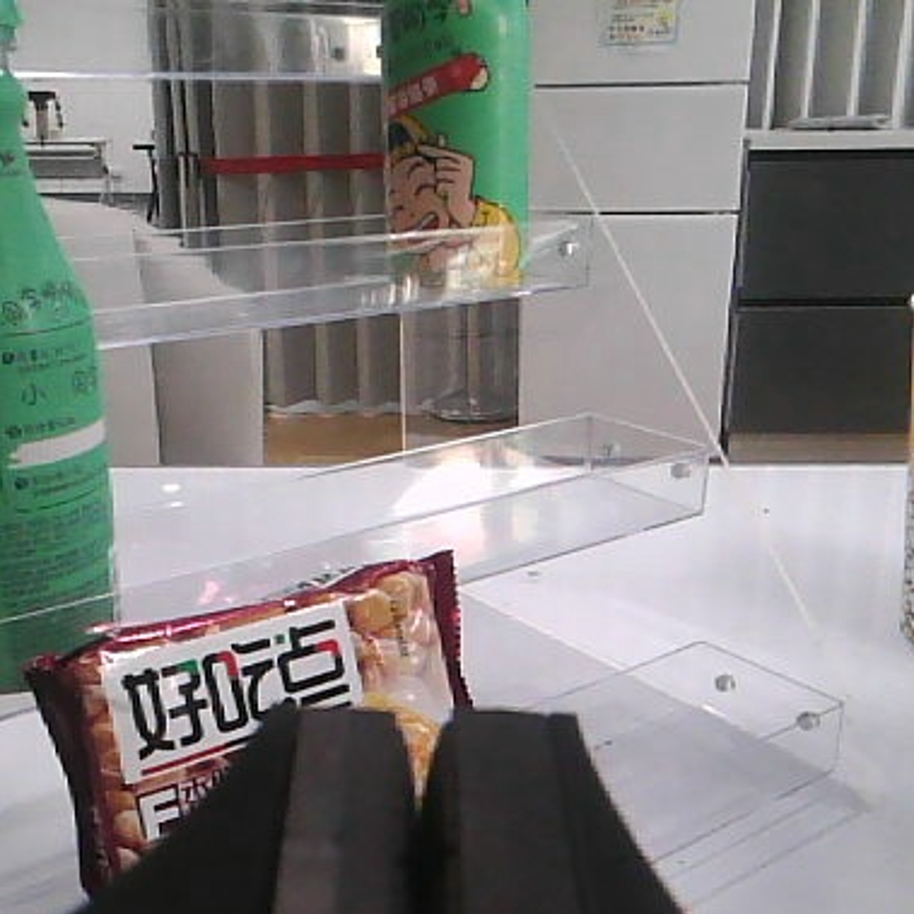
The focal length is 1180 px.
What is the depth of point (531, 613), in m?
0.673
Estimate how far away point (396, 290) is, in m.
0.492
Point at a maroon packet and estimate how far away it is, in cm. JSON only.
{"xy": [150, 705], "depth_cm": 33.5}
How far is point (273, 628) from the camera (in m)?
0.358
